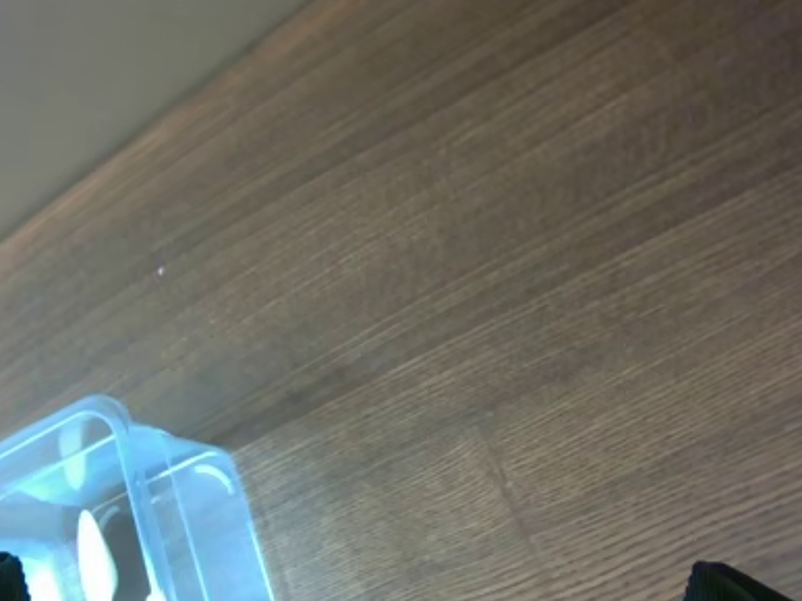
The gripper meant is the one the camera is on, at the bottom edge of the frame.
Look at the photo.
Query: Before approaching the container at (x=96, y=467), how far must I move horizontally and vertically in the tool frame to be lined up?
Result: left by 0.142 m, down by 0.141 m
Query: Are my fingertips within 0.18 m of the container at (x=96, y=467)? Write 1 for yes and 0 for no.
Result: 0
